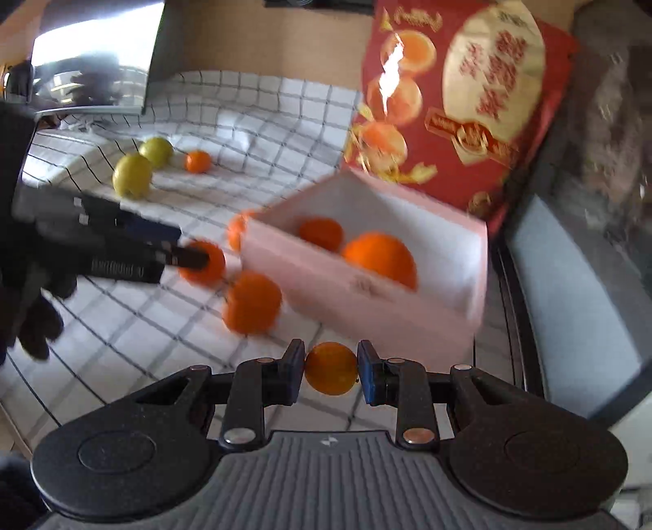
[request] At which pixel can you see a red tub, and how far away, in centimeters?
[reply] No red tub visible
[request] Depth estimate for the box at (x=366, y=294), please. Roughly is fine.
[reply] 21 centimeters
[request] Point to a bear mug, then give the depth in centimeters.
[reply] Not in frame
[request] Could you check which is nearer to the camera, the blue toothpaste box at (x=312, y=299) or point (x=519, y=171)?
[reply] Blue toothpaste box not found
